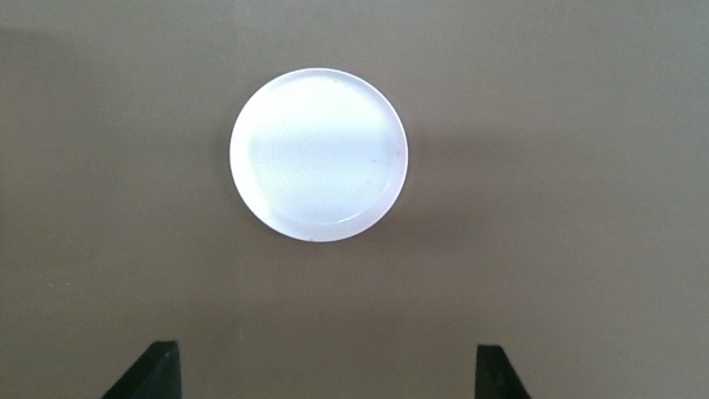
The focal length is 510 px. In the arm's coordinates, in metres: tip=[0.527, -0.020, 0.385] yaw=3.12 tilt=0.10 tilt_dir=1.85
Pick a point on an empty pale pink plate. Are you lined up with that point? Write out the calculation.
Empty pale pink plate: at (318, 155)
Going straight down, the gripper lands at: (341, 152)
Gap right in the image ≈ -0.025 m
Gap up in the image ≈ -0.003 m
Image right, in the arm's axes = (cos(yaw), sin(yaw)) = (cos(3.12), sin(3.12)) = (-1.000, 0.022)
Image up, in the arm's axes = (-sin(yaw), cos(yaw)) = (-0.022, -1.000)
Move = gap right · image right + gap up · image up = -0.025 · (-1.000, 0.022) + (-0.003) · (-0.022, -1.000) = (0.025, 0.002) m
Goal = tip + move = (0.527, -0.020) + (0.025, 0.002) = (0.552, -0.018) m
Length of the move = √(0.025² + 0.002²) = 0.025 m
Lined up (within 0.02 m)? 0.025 ≥ 0.02, so no
